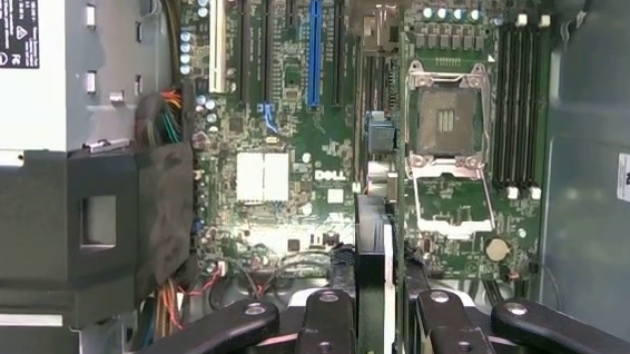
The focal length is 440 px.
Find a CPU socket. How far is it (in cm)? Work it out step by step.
Location: (448, 106)
Endpoints: (445, 173), (449, 73)
Apparent span = sqrt((449 - 445)**2 + (173 - 73)**2) = 100 px
True span ~ 8.7 cm
Distance = focal length * true span / apparent span = 440 * 8.7 / 100 = 38.3 cm
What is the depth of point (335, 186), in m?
0.385
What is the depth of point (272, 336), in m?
0.094
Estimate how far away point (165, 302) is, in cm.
31.2
